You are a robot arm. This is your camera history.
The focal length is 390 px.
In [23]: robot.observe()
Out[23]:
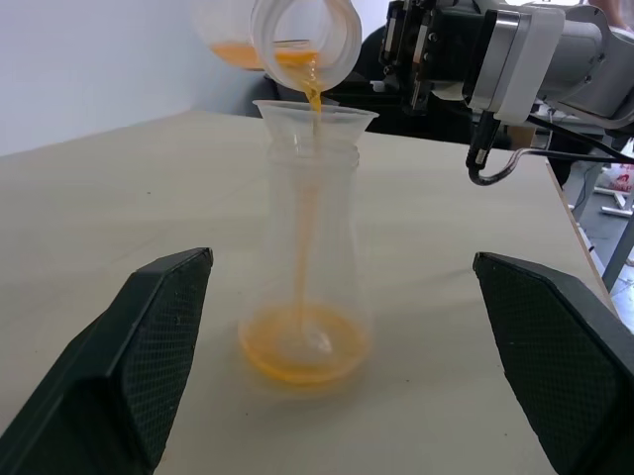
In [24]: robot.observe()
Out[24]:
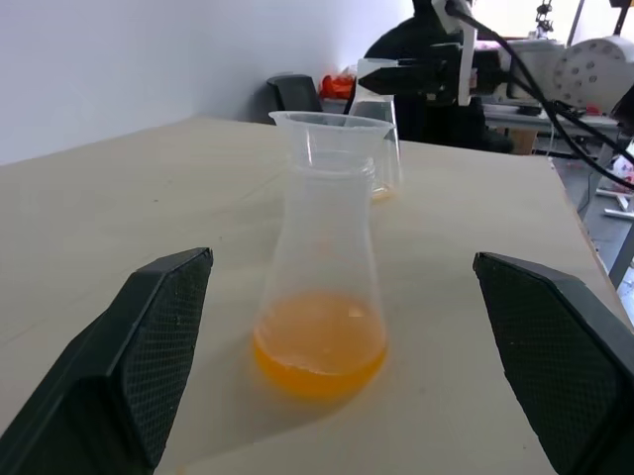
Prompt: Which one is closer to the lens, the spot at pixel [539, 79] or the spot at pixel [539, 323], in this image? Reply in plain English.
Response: Closer: the spot at pixel [539, 323]

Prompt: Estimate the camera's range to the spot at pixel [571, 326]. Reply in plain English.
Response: Close to 6.6 centimetres.

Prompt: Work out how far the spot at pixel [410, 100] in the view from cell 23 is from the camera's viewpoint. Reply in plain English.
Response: The spot at pixel [410, 100] in the view from cell 23 sits about 22.3 centimetres away.

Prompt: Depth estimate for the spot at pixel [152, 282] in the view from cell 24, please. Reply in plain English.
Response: Looks like 7.2 centimetres.

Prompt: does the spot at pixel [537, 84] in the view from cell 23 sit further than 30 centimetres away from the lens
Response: Nope

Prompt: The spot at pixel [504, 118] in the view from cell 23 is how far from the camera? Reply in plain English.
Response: Close to 21.2 centimetres.

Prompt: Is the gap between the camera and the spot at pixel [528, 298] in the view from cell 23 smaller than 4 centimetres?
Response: Nope

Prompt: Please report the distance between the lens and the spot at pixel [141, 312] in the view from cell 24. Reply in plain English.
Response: Approximately 6.5 centimetres.

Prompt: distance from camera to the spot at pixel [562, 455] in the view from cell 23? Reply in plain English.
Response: Approximately 6.7 centimetres.

